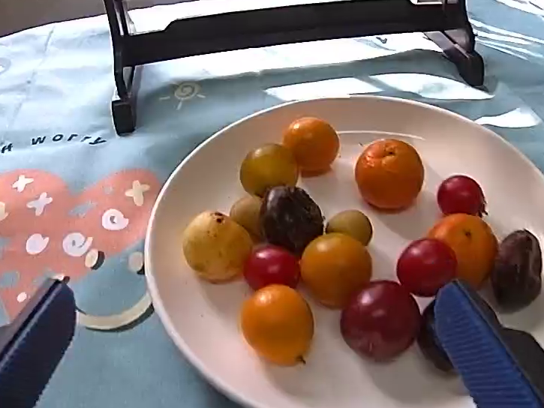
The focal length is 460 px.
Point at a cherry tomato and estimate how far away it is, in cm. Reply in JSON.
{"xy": [268, 266], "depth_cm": 23.4}
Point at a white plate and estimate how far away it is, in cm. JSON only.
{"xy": [343, 395], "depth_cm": 19.9}
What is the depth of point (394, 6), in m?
0.445
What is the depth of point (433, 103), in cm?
39.7
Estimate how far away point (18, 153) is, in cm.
36.4
